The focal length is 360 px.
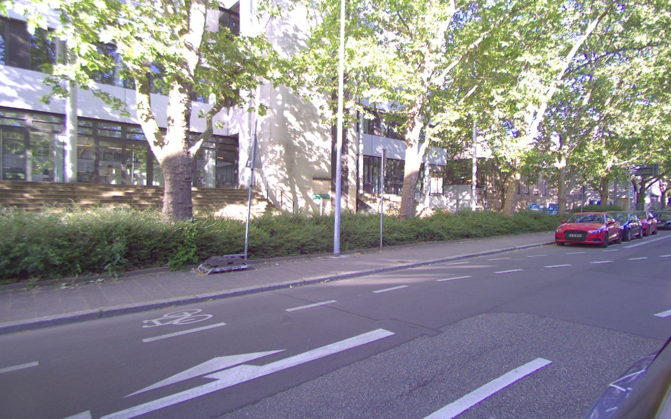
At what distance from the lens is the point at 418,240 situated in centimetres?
1350

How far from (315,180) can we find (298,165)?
137 cm

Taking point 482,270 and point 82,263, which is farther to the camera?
point 482,270

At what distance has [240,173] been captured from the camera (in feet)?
67.5

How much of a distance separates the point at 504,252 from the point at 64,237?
12622 millimetres

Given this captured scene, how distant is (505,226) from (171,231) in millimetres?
15963

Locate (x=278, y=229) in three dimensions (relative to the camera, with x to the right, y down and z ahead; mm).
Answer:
(-1617, 547, 10248)

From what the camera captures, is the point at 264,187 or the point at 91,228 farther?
the point at 264,187

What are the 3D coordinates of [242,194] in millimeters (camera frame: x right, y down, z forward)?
(-4533, -686, 17629)

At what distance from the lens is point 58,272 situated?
6510 mm

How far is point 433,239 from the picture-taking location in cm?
1421

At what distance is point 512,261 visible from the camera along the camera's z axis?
34.9ft

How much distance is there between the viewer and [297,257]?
980 cm

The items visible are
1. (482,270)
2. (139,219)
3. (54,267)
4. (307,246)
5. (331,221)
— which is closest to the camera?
(54,267)

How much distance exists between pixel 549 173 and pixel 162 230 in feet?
178

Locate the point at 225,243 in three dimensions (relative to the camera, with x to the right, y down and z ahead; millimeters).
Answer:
(-2641, 795, 8677)

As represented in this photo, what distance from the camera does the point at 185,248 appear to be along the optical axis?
25.9 ft

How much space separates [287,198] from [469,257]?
10486 mm

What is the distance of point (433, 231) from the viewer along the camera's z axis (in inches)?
558

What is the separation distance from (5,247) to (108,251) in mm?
1496

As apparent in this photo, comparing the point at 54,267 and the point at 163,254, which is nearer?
the point at 54,267

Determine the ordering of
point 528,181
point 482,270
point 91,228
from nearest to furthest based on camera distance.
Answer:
point 91,228 → point 482,270 → point 528,181

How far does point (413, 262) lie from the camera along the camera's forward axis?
32.8 feet
